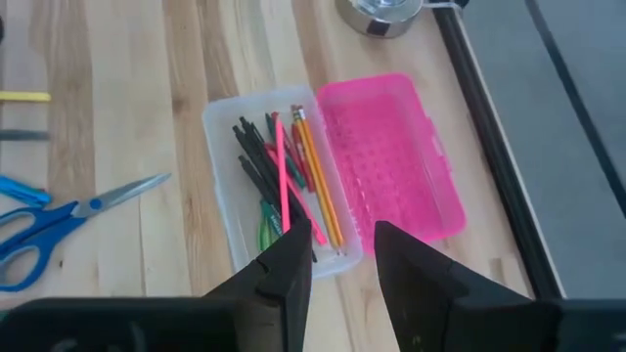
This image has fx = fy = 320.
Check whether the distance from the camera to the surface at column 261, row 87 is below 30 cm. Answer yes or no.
no
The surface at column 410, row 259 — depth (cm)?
7.6 cm from the camera.
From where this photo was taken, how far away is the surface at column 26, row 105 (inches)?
The camera is 14.0 in from the surface at column 26, row 105.
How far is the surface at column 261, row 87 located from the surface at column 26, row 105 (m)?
It's about 0.265 m.
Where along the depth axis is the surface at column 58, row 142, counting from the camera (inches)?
The depth is 13.8 in.
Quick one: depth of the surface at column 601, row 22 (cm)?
That's 181.7 cm.
